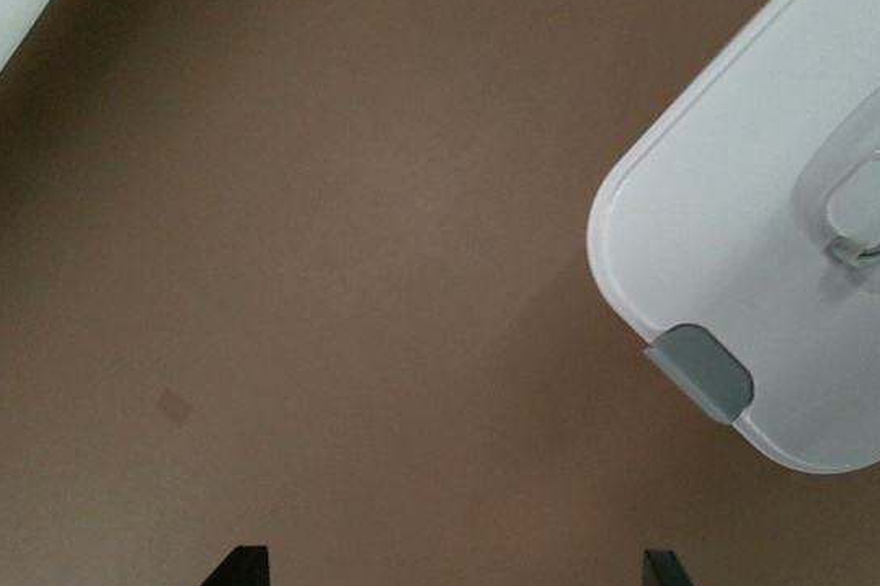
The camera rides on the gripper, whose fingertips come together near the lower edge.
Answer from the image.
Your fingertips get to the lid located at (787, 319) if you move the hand 17 centimetres right, 5 centimetres up and 19 centimetres forward.
